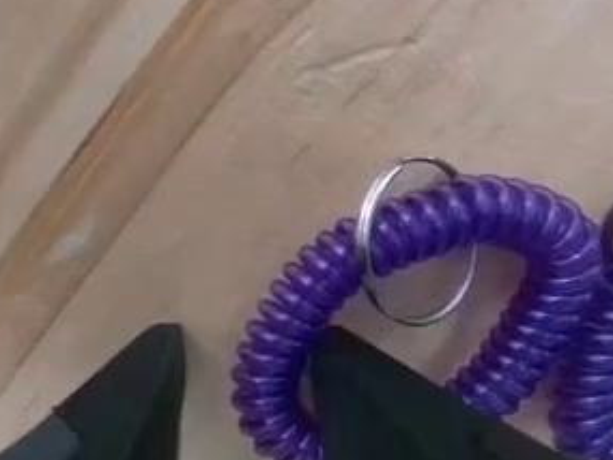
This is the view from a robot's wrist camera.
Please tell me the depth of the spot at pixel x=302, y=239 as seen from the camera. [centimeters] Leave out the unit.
8.8

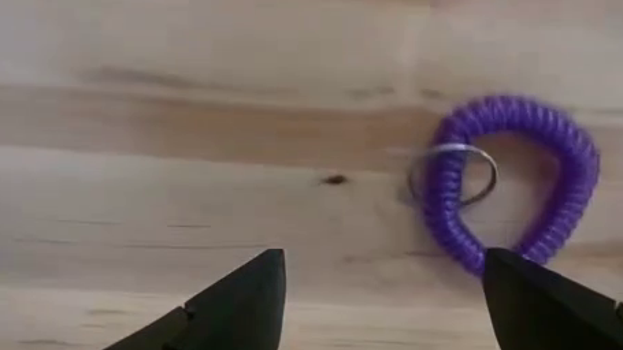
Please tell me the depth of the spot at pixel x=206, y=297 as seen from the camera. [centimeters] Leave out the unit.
7.7

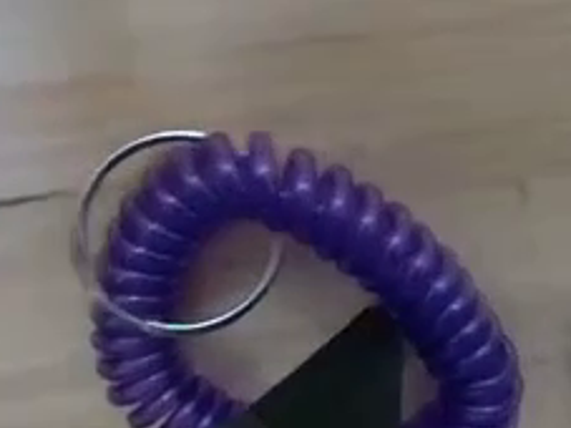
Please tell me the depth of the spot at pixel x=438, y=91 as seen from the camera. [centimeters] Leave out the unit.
9.2

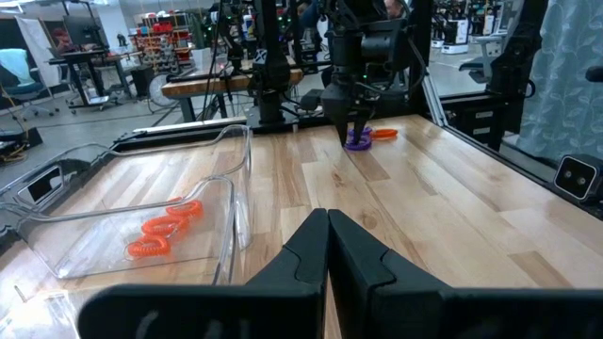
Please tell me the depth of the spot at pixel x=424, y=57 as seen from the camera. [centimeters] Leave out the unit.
70.0

